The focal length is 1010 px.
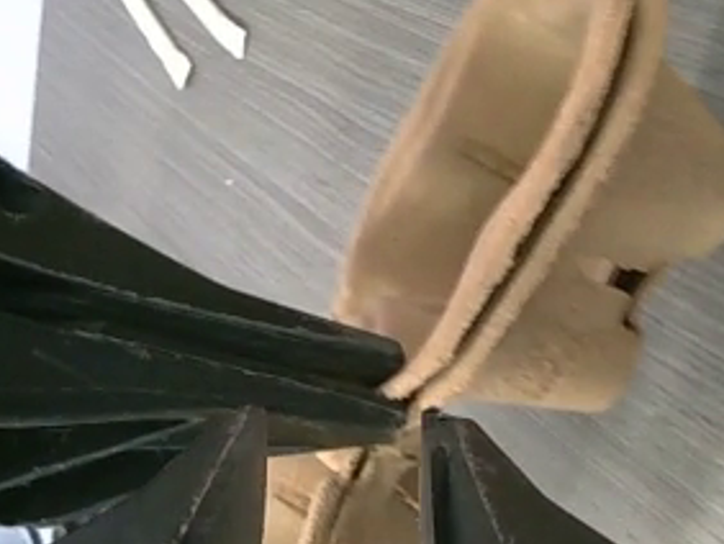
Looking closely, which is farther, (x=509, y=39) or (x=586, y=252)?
(x=509, y=39)

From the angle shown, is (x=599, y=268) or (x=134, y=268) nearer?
(x=134, y=268)

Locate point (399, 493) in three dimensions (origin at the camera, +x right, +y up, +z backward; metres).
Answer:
(0.008, -0.046, -0.208)

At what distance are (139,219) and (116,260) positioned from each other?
1.384 feet

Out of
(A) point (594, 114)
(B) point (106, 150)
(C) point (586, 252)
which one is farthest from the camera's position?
(B) point (106, 150)

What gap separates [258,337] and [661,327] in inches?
6.26

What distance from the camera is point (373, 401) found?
0.18 meters

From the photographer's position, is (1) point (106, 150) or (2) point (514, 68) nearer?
(2) point (514, 68)

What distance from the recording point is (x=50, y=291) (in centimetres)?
15.7

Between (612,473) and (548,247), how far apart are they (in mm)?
165

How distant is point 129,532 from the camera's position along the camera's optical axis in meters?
0.09

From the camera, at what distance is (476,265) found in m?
0.17

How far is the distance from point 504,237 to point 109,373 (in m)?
0.07

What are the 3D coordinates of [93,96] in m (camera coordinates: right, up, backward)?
(-0.162, 0.106, -0.612)

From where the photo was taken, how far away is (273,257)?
18.20 inches

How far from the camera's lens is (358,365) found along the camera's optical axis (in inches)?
7.26

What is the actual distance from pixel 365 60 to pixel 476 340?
0.24 metres

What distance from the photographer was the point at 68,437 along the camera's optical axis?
17.7 cm

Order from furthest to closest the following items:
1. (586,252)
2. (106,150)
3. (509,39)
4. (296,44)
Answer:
(106,150) → (296,44) → (509,39) → (586,252)

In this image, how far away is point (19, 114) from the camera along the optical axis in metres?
0.74

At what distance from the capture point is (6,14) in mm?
726

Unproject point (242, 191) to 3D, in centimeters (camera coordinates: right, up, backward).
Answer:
(-5.7, 3.8, -47.9)

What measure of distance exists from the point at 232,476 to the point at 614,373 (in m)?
0.11
